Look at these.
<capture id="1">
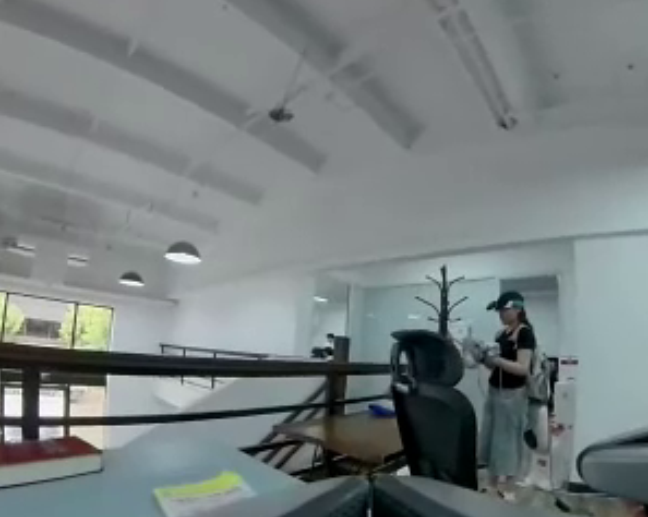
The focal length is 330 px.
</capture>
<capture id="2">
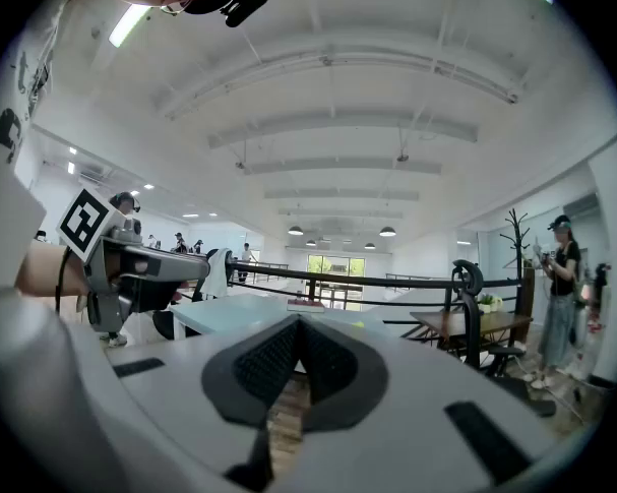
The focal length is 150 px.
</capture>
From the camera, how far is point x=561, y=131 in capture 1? Point x=561, y=131 in capture 1 lies at roughly 2.89 m from the camera.
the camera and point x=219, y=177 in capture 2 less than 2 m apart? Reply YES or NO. NO
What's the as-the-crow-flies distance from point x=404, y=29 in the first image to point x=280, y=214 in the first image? The actual distance between point x=404, y=29 in the first image and point x=280, y=214 in the first image is close to 3.64 m.
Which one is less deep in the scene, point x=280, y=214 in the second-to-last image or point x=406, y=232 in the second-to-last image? Of point x=406, y=232 in the second-to-last image and point x=280, y=214 in the second-to-last image, the one nearer the lens is point x=406, y=232 in the second-to-last image.
